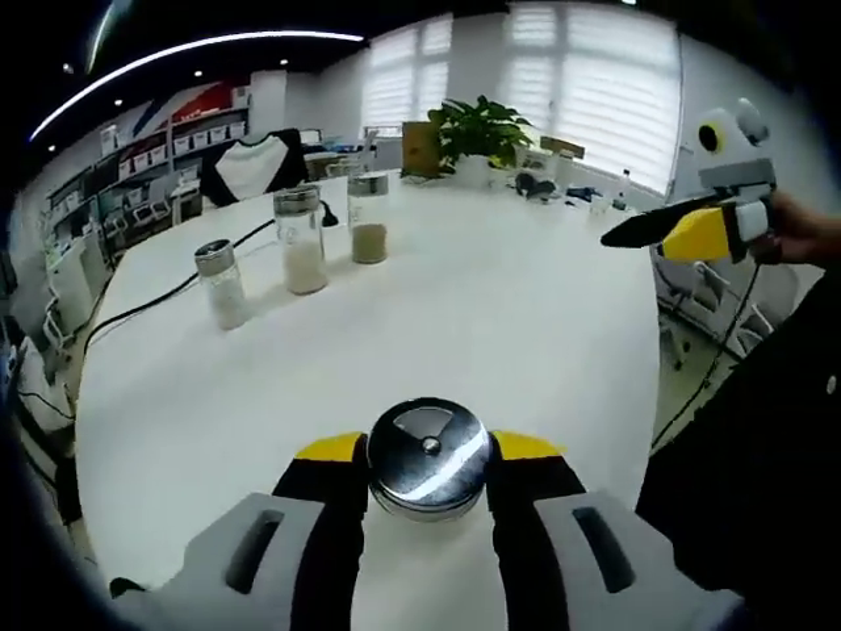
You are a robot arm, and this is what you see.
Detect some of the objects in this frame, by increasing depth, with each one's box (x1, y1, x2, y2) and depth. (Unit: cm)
green potted plant: [428, 96, 532, 188]; 81.5 cm
black and white chair: [200, 129, 307, 210]; 81.7 cm
brown cardboard box: [402, 121, 440, 177]; 94.6 cm
brown cardboard box: [540, 135, 585, 159]; 143.2 cm
white storage bin: [229, 121, 246, 139]; 282.5 cm

